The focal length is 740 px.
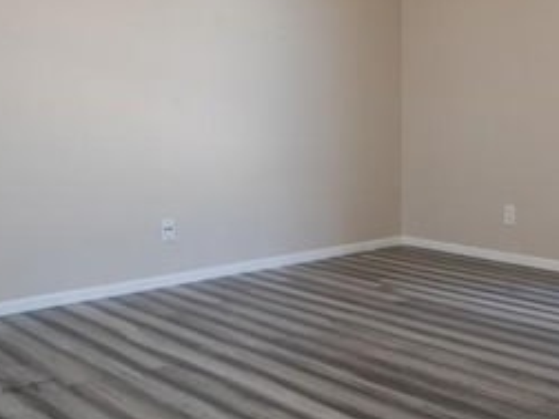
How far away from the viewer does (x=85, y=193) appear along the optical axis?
168 inches

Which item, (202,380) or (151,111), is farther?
(151,111)

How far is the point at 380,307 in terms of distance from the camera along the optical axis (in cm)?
398

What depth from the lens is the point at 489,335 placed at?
3390mm

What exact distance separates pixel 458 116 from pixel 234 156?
1681 millimetres

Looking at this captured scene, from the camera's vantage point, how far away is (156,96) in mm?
4473

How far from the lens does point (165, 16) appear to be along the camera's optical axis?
445 cm

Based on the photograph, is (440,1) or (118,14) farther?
(440,1)

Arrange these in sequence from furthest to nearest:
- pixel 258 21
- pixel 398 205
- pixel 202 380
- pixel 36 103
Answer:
pixel 398 205 > pixel 258 21 > pixel 36 103 > pixel 202 380

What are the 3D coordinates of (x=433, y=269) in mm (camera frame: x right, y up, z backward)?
(1022, -391, -4866)

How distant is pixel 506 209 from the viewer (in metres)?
5.02

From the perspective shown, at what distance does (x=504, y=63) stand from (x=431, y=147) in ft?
2.97

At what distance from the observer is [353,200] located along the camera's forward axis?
5.51 metres

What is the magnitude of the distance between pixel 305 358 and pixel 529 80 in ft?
8.71

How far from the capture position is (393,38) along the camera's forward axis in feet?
18.4

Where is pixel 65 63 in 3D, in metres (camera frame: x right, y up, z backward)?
(-1.12, 0.79, -4.12)

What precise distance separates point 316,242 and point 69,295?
5.68 ft

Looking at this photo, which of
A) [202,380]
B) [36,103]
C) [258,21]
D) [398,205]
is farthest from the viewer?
[398,205]

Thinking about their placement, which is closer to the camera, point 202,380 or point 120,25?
point 202,380

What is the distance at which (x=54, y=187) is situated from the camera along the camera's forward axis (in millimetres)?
4168

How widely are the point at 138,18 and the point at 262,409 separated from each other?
8.35ft

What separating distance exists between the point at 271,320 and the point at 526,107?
2322 mm

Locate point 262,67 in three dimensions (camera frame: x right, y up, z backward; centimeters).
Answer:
(-10, 94, -491)
